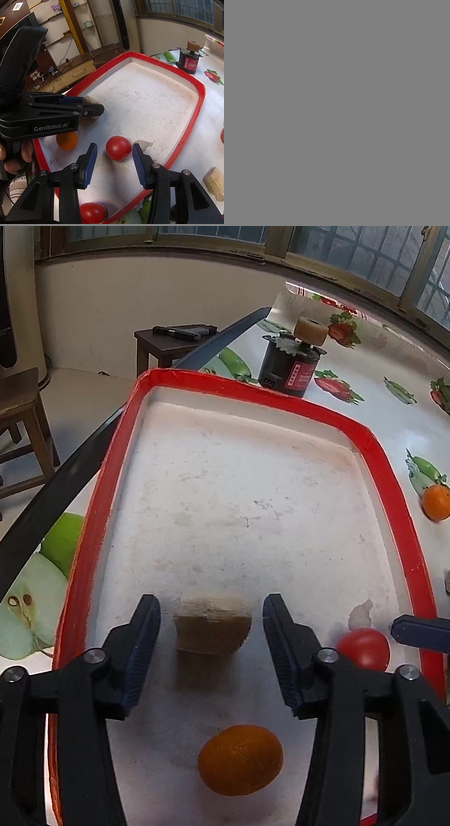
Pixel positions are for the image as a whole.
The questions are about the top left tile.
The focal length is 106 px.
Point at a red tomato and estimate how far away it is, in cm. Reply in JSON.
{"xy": [118, 148], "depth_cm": 12.2}
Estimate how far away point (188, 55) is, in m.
0.18
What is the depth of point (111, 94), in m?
0.20
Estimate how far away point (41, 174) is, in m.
0.06
